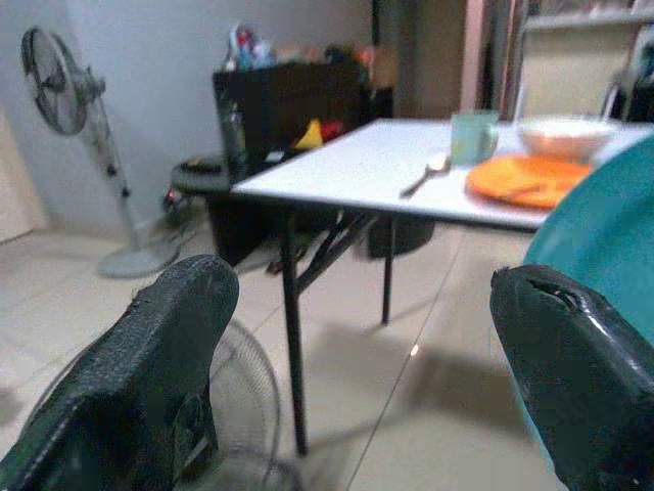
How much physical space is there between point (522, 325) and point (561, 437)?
22mm

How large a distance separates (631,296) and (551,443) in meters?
0.16

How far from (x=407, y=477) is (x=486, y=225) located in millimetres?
643

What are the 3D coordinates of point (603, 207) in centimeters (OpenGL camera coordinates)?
(13.8, 1.9, -21.1)

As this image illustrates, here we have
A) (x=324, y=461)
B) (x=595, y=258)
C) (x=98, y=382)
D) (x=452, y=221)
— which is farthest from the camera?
(x=324, y=461)

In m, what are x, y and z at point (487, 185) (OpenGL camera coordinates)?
(0.231, 0.087, -0.616)

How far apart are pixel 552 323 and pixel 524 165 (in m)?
0.66

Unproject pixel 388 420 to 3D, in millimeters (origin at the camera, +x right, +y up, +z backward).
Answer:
(141, -434, -1024)

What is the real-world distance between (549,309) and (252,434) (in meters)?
0.82

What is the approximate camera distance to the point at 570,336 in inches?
2.83

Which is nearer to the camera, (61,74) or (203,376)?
(203,376)

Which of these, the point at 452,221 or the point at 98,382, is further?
the point at 452,221

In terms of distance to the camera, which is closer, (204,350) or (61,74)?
(204,350)

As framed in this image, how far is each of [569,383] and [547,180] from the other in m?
0.62

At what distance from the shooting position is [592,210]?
21.2 cm

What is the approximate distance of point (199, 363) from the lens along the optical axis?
0.263 feet

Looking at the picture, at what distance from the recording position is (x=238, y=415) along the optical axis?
75.4 cm

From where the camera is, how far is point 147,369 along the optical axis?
0.206ft

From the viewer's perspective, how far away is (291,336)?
0.84 m

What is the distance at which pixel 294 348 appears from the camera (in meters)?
0.85

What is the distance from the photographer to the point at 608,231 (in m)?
0.21

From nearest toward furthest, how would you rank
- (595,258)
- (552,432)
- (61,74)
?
(552,432) < (595,258) < (61,74)

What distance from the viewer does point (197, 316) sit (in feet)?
0.26
